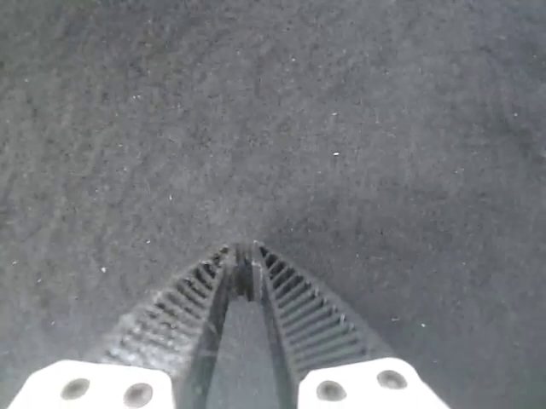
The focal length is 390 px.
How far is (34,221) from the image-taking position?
0.480 feet

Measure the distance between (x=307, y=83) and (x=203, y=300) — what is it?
86mm

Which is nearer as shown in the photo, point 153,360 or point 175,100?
point 153,360

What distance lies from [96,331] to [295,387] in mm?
93

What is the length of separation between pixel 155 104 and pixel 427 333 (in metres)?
0.13

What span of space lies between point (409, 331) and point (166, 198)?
0.10m

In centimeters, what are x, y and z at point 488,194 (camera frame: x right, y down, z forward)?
(7.7, -0.1, 13.5)

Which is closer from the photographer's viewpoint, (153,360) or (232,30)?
(153,360)

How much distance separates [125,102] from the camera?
0.15 metres

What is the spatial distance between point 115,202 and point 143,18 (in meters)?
0.07

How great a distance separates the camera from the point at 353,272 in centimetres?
13.6

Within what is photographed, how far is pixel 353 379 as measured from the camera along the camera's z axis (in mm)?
75

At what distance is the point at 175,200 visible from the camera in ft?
0.47

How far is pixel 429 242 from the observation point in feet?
0.45

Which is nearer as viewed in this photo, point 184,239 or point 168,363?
point 168,363

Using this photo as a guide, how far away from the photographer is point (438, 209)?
137 mm

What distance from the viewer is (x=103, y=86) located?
14.8 cm

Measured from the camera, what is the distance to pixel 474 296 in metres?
0.13

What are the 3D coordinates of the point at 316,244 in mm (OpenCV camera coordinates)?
(17, 17, 138)

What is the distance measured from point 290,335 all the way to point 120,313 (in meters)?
0.08

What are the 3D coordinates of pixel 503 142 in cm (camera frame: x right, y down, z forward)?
(8.1, -1.9, 13.4)
